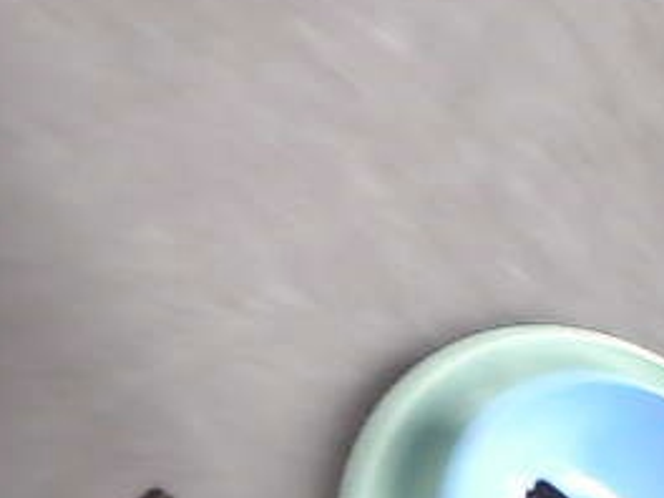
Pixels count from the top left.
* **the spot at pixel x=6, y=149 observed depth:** 19.4 inches
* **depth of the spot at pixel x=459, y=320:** 19.8 inches
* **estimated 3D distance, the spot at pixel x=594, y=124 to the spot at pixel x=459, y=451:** 7.9 inches
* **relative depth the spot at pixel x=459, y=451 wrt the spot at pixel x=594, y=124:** -4.3 inches
